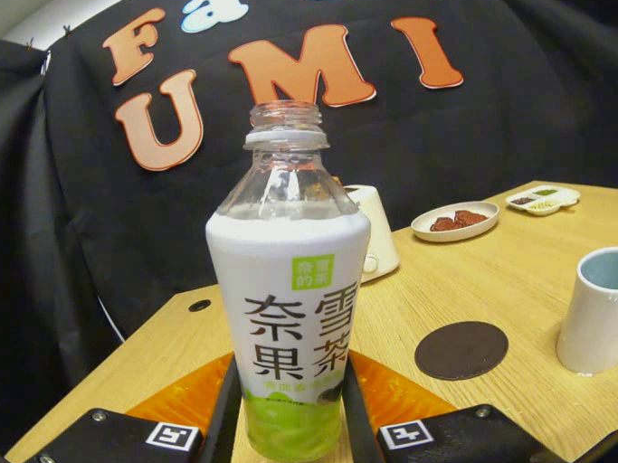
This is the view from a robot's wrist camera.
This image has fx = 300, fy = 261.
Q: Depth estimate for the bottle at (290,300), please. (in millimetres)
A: 87mm.
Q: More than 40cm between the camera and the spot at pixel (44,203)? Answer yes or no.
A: Yes.
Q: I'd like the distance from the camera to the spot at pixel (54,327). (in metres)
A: 0.549m.
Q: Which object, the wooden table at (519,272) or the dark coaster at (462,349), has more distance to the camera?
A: The wooden table.
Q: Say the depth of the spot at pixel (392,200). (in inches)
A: 27.2in.
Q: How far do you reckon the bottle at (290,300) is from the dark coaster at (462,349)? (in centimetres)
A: 22.6cm.
